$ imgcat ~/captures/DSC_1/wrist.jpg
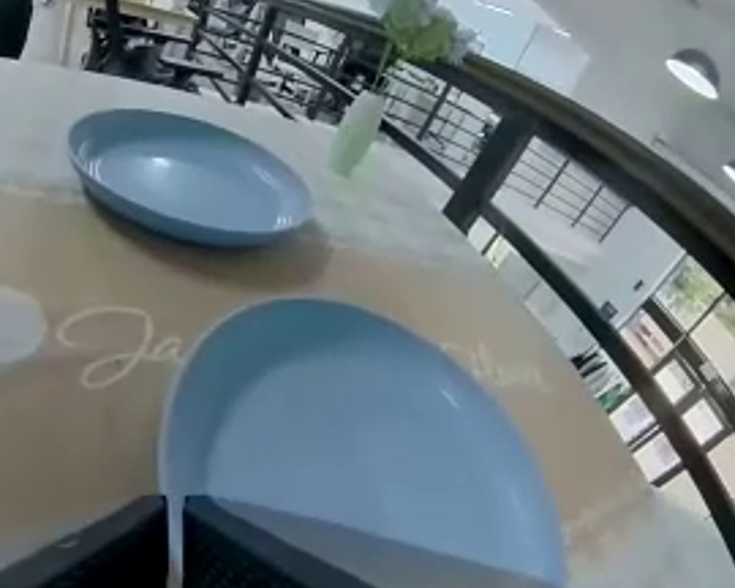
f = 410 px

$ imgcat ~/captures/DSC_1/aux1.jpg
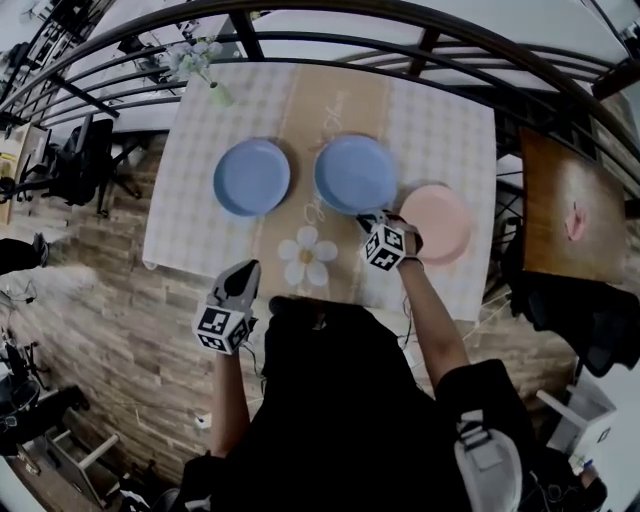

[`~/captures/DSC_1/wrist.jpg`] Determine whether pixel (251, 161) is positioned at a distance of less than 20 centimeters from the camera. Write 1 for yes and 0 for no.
0

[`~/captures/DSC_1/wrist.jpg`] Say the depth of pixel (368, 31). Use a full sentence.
By my estimate, pixel (368, 31) is 106.5 centimeters from the camera.

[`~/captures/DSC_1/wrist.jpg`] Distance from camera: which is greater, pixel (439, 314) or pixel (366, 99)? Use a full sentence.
Of pixel (439, 314) and pixel (366, 99), the camera is farther from pixel (366, 99).

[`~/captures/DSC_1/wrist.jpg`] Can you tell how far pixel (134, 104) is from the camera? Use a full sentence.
From the lens, pixel (134, 104) is about 49.0 centimeters away.

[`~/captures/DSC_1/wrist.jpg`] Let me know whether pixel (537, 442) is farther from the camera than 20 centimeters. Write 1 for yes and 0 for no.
1

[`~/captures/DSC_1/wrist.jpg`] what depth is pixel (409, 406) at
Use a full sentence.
The picture puts pixel (409, 406) at a depth of 27.7 centimeters.

